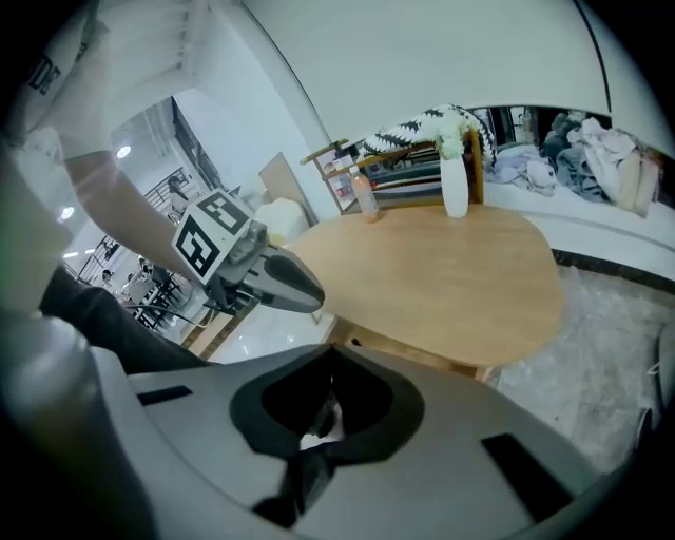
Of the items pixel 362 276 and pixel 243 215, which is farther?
pixel 362 276

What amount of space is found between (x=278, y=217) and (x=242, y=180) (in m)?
1.21

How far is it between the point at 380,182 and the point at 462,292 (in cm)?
120.2

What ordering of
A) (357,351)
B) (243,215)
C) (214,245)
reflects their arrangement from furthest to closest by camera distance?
(243,215)
(214,245)
(357,351)

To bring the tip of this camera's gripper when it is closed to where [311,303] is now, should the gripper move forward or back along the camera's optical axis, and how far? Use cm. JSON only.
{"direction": "forward", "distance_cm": 9.0}

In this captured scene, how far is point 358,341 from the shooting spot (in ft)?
1.34

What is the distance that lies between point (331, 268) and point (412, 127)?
1.690ft

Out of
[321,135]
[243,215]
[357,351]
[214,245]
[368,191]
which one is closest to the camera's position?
[357,351]

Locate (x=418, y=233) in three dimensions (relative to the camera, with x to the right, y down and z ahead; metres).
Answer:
(0.253, -0.105, 0.447)

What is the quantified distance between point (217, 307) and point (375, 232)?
513mm

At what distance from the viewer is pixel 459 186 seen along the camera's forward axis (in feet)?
1.14

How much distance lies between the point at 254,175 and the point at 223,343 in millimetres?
1915

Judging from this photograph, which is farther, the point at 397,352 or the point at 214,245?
the point at 397,352

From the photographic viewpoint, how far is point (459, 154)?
0.29 meters

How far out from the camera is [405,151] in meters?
0.44

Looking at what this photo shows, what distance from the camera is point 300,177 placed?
128.3 cm

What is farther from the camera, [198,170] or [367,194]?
[198,170]

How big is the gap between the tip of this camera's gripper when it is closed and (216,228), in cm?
14.9

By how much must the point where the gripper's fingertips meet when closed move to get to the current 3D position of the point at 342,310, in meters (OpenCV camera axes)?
(0.025, 0.049, 0.268)

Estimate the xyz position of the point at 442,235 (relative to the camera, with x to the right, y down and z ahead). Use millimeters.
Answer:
(301, -91, 394)

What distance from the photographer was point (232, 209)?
0.17m

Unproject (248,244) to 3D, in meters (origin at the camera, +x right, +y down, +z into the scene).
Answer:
(-0.109, -0.030, 0.186)

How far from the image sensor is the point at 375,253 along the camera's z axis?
473mm

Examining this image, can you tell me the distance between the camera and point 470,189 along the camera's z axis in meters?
0.49

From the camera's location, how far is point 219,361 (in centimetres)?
109.2

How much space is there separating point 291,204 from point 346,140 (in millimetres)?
977

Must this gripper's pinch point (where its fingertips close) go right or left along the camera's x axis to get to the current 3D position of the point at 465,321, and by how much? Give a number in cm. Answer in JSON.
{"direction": "right", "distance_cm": 23.4}
